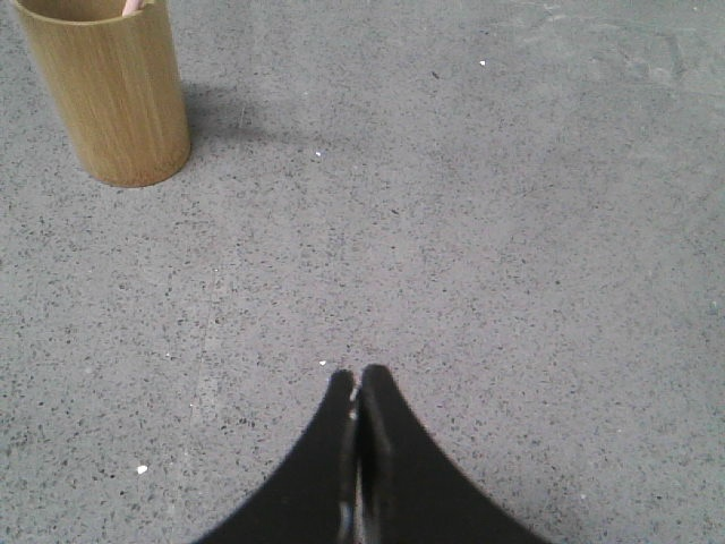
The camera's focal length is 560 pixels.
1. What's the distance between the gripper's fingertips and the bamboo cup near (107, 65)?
approximately 286 millimeters
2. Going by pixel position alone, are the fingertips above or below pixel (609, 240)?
below
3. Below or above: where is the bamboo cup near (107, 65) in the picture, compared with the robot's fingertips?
above
